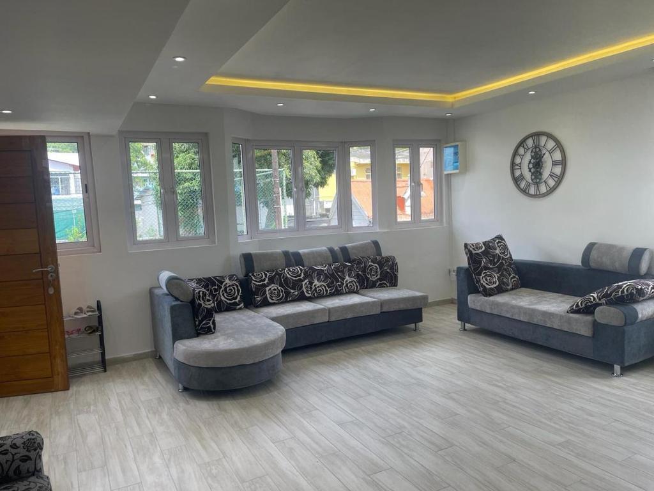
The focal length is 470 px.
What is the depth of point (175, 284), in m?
3.912
